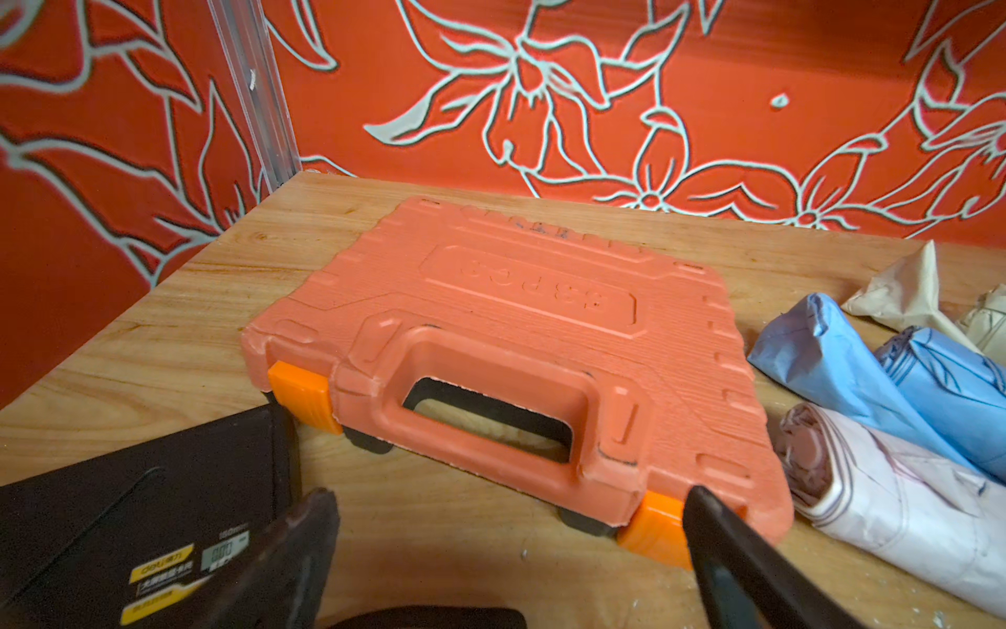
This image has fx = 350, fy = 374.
Is the breadth of the orange tool case @ 550,320 smaller than 590 millimetres?
Yes.
Please give distance of the blue umbrella @ 808,352 from the orange tool case @ 550,320. Reply in plain English.
The direct distance between the blue umbrella @ 808,352 and the orange tool case @ 550,320 works out to 178 millimetres.
